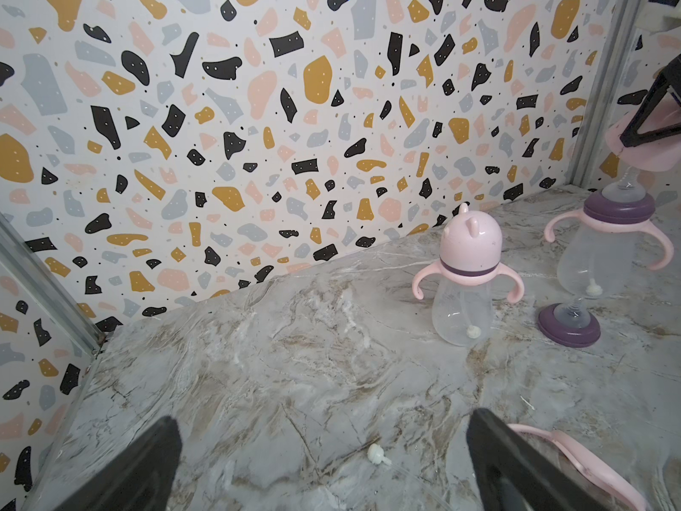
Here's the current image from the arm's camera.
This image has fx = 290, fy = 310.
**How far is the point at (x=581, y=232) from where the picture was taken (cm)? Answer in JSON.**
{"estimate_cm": 43.6}

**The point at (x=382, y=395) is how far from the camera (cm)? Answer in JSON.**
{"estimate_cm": 38.5}

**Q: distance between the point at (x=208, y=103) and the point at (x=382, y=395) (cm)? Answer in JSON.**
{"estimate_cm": 50.7}

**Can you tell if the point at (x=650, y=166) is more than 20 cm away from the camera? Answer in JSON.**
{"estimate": true}

